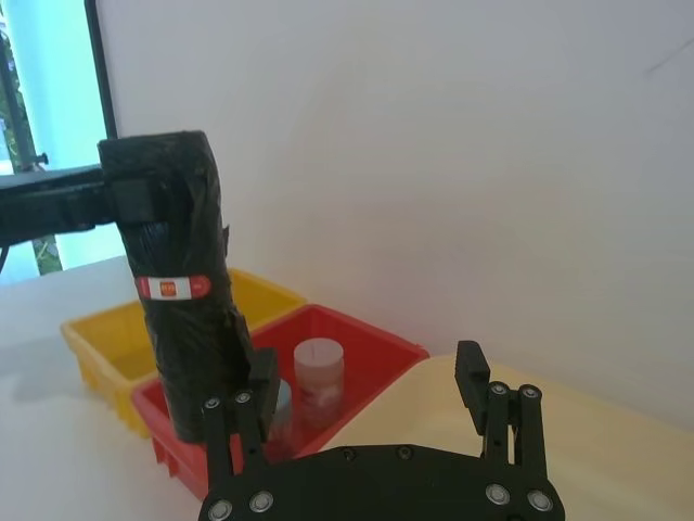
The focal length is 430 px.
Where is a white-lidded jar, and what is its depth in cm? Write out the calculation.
Location: (319, 357)
Edge pixels: (318, 338), (318, 427)
Size in pixels = 427 - 338 = 89 px
True size: about 8.9 cm
Distance = focal length * true size / size in pixels = 430 * 8.9 / 89 = 43.0 cm
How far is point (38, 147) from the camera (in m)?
1.477
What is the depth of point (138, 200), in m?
0.190
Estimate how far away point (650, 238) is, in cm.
36.1
